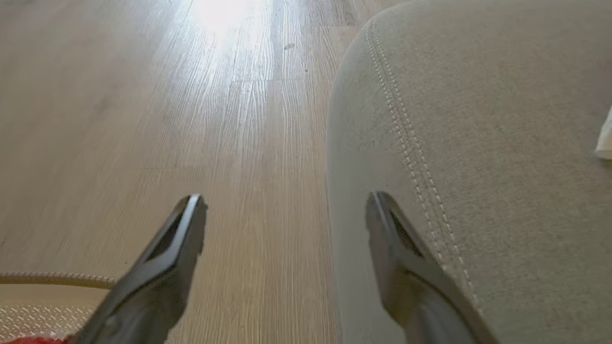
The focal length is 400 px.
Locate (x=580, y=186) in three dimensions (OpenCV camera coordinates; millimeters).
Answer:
(134, 7, 205)

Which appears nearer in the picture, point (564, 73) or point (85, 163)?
point (564, 73)

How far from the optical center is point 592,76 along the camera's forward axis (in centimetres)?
26.4

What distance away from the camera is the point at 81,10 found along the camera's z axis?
121.2cm

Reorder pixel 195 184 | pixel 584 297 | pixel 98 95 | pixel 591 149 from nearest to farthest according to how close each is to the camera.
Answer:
pixel 584 297 < pixel 591 149 < pixel 195 184 < pixel 98 95

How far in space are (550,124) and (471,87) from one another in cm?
5.9

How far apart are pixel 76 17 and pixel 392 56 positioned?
121.8cm

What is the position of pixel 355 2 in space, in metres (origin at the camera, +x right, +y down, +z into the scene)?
(0.152, -0.516, 1.198)

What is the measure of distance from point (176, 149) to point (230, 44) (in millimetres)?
421

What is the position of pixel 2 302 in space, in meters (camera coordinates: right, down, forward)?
(-0.302, 0.131, 0.388)

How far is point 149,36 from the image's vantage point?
1.081m

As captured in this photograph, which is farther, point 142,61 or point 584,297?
point 142,61

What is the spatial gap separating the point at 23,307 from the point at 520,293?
440 millimetres

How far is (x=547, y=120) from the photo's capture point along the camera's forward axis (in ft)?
0.791

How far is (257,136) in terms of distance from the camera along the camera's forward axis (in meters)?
0.772

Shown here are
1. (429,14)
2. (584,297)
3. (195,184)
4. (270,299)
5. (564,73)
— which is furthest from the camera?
(195,184)

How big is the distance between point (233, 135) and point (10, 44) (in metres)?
0.807

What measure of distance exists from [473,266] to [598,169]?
0.084m

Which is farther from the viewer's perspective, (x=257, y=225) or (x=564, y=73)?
(x=257, y=225)

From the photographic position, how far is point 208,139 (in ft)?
2.509

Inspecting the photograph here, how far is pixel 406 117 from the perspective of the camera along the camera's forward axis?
0.909 feet

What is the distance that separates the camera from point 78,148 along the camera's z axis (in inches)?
29.42

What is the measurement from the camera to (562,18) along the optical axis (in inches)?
12.96
